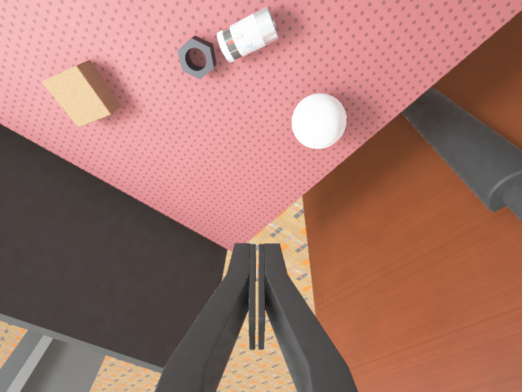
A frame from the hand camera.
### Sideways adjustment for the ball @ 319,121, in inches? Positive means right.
2.7

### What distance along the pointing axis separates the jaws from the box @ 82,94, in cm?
27.1

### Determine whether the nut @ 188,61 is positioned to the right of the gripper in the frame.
No.

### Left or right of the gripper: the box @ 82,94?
left

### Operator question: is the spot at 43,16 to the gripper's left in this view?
Yes.

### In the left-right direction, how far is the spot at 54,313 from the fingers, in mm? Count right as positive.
-262

